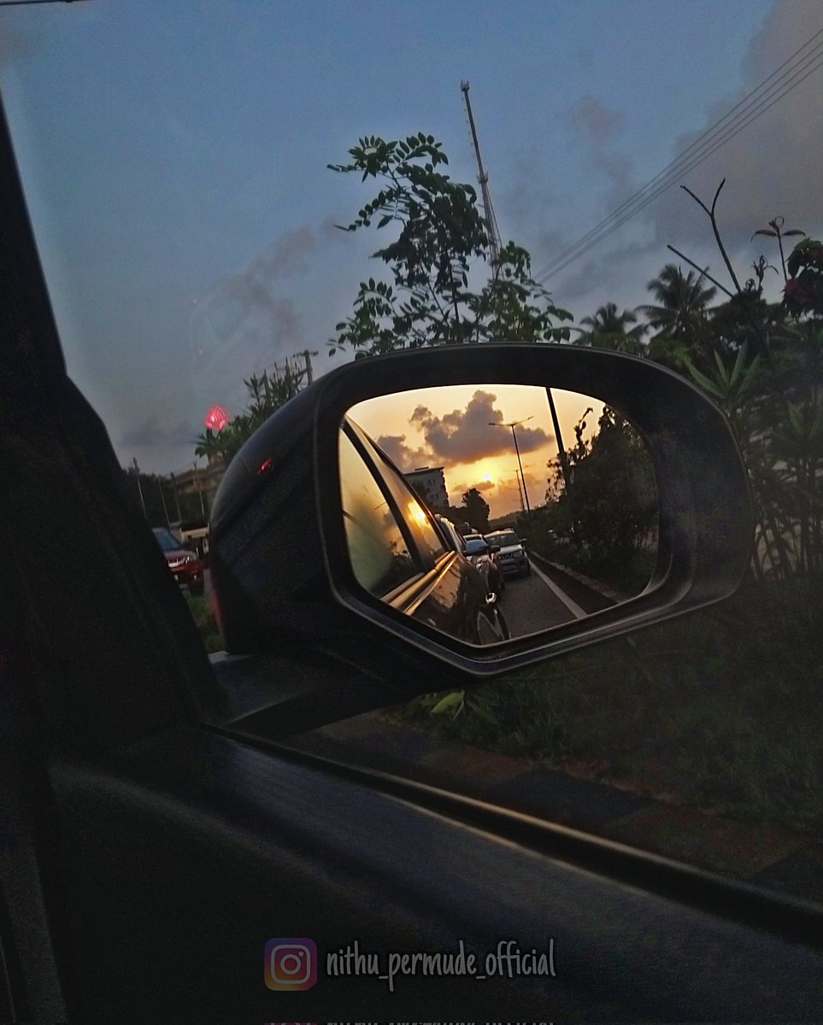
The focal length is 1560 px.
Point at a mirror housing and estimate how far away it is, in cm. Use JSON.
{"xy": [383, 642], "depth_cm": 68.2}
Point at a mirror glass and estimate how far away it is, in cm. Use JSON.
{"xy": [496, 507], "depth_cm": 71.2}
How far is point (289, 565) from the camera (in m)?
0.683
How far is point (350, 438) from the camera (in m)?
0.700
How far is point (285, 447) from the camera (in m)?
0.691
